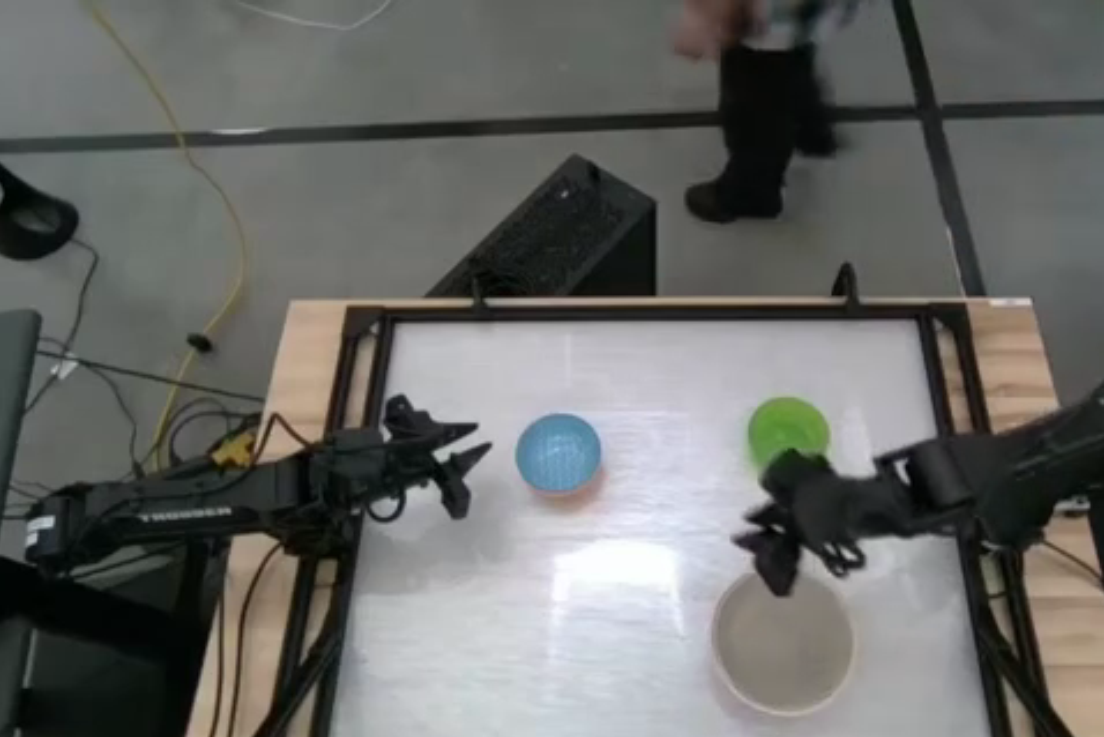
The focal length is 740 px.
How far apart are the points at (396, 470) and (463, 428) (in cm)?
12.2
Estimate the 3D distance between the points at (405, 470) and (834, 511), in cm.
53.0
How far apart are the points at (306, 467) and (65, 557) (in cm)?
26.0
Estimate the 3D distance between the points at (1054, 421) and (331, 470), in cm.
75.6
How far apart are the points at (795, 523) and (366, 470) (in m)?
0.475
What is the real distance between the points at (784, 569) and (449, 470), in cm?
44.6
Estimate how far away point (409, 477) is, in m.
0.928
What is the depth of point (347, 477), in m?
0.833
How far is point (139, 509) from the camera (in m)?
0.799
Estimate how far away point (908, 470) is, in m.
0.698
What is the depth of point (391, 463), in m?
0.914
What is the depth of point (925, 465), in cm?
68.5
